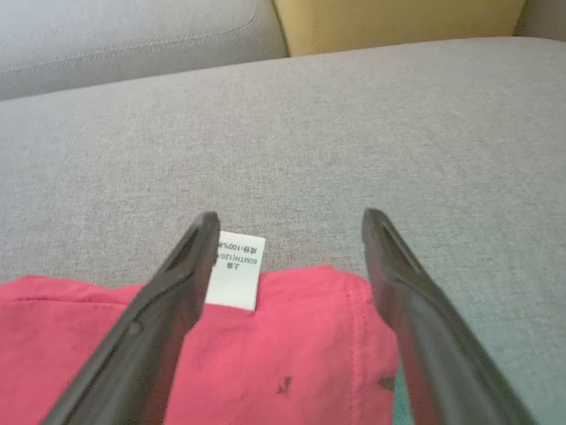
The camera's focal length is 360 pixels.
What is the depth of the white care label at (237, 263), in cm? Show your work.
True size ≈ 3.6 cm
Edge pixels: (230, 307), (242, 234)
Size in pixels = √((242 - 230)² + (307 - 234)²) = 74 px
Distance from the camera = focal length · true size / size in pixels = 360 · 3.6 / 74 = 17.5 cm
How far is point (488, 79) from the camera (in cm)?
28.7
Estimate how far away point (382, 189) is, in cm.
20.7
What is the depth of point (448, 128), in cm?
24.2
